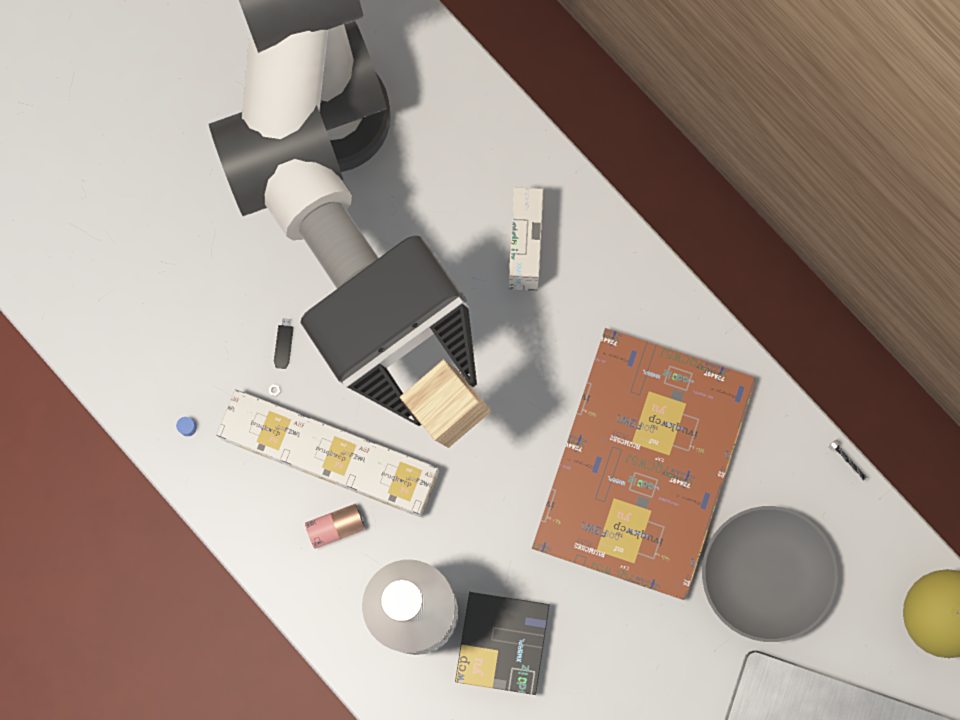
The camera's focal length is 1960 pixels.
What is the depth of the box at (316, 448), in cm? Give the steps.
True size ≈ 20.0 cm
Opposite edges: (225, 413), (430, 493)
Apparent size = √((430 - 225)² + (493 - 413)²) = 220 px
Depth = focal length × true size / apparent size = 1960 × 20.0 / 220 = 178.2 cm
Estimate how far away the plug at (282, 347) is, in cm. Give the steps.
True size ≈ 4.8 cm
Opposite edges: (280, 368), (286, 318)
Apparent size = √((286 - 280)² + (368 - 318)²) = 50 px
Depth = focal length × true size / apparent size = 1960 × 4.8 / 50 = 188.2 cm
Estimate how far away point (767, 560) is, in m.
1.798
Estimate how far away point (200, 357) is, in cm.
183.6
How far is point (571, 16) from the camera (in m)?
2.569
